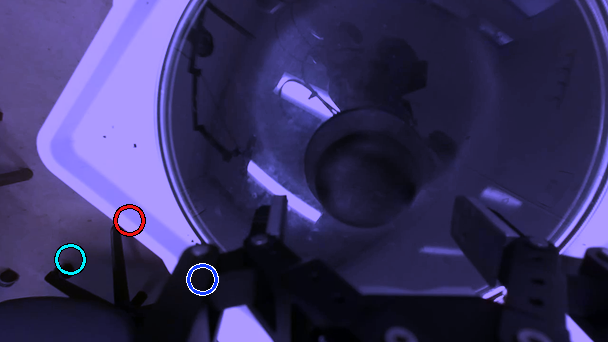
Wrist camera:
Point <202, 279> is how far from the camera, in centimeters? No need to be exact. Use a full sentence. The picture puts point <202, 279> at a depth of 10 centimetres.
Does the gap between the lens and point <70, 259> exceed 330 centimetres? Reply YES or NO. NO
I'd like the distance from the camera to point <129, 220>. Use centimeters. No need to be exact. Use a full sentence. The z-distance from the camera to point <129, 220> is 35 centimetres.
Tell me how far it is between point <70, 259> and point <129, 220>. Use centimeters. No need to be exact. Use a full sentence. The real-world distance between point <70, 259> and point <129, 220> is approximately 128 centimetres.
